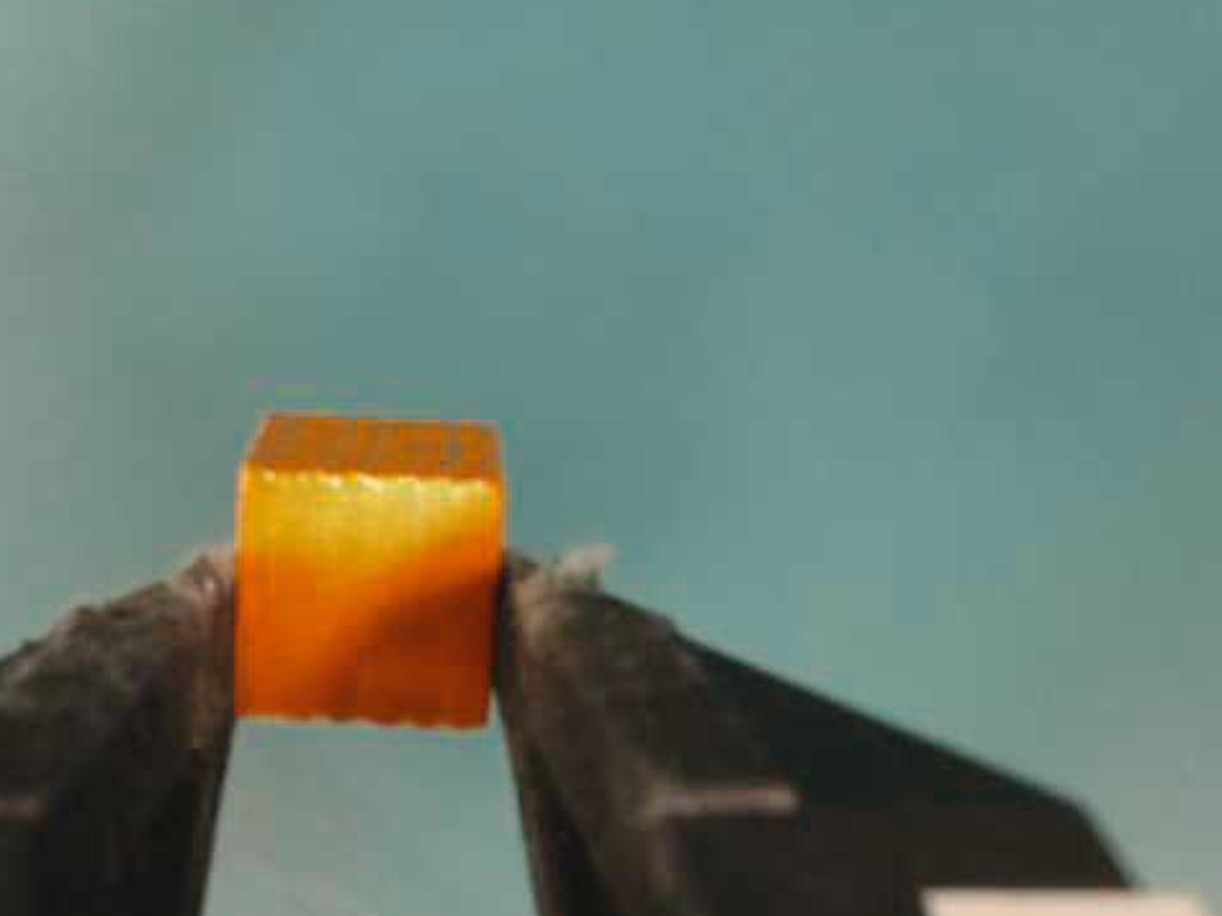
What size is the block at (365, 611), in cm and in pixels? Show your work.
Actual span ≈ 2.8 cm
Endpoints: (360, 722), (375, 421)
Span in the image = √((375 − 360)² + (722 − 421)²) = 301 px
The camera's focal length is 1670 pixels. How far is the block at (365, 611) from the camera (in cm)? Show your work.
Distance from the camera = focal length × actual span / span in the image = 1670 × 2.8 / 301 = 15.5 cm
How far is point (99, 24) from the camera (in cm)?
33.7
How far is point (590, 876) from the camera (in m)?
0.124
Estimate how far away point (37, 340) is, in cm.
33.1
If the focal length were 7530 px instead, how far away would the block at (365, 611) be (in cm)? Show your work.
Distance from the camera = focal length × actual span / span in the image = 7530 × 2.8 / 301 = 70.0 cm
